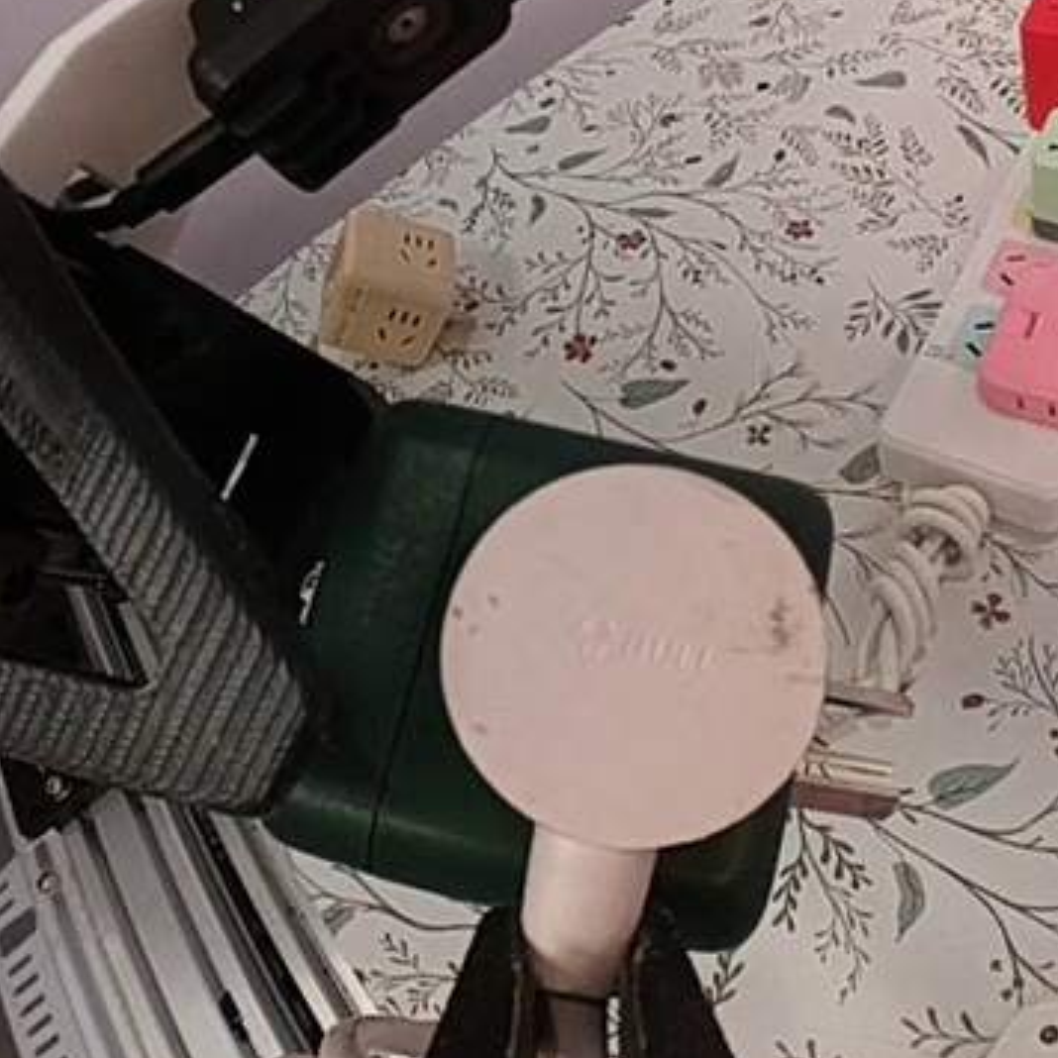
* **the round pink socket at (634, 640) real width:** 3.4 cm
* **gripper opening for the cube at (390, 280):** 6.0 cm
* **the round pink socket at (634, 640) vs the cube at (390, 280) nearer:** the round pink socket
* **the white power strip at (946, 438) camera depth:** 36.1 cm
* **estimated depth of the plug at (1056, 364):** 34.2 cm
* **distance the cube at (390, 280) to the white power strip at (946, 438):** 26.7 cm
